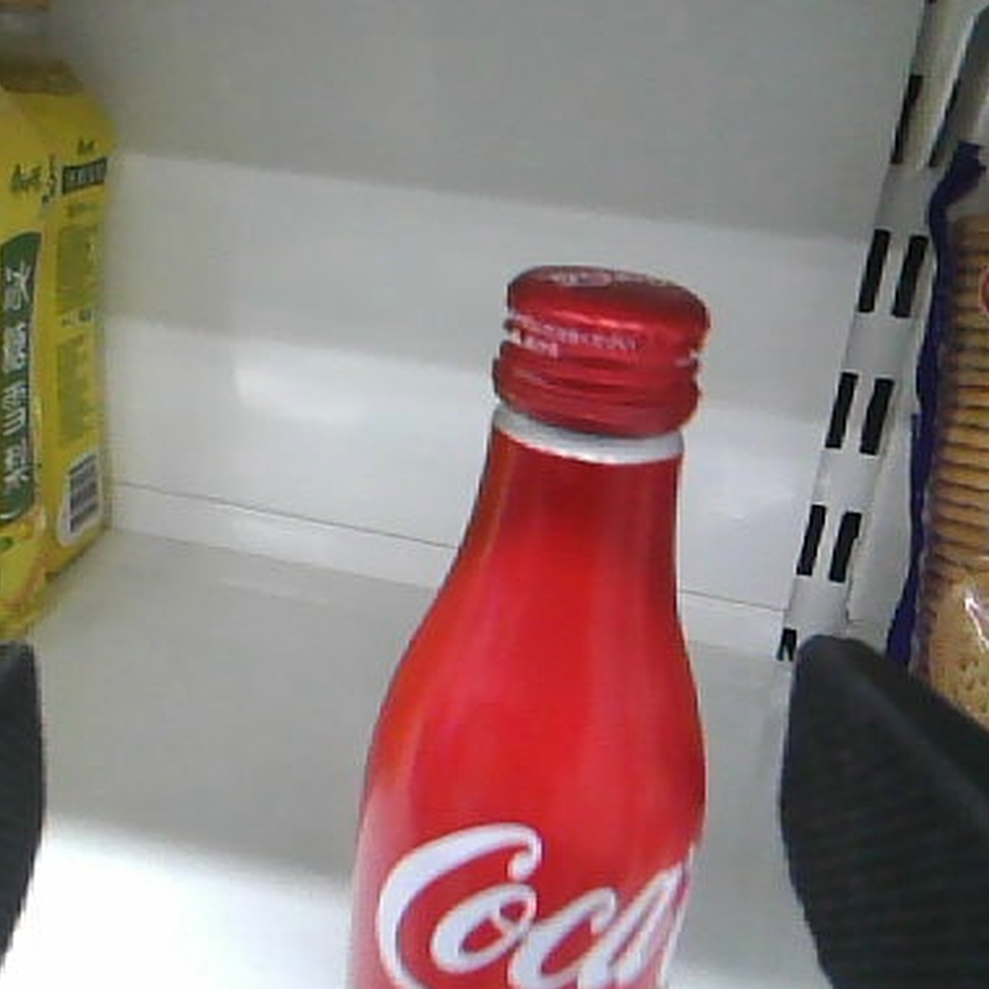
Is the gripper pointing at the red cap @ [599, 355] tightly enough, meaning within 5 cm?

yes

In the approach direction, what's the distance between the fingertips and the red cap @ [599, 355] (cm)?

5.5 cm along the approach axis.

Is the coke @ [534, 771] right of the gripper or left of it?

I'd say right.

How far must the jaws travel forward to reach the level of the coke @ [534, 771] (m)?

0.044 m along the approach axis.

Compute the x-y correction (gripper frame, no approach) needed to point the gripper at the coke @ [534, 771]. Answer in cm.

It's 1.6 cm to the right and 3.6 cm down.

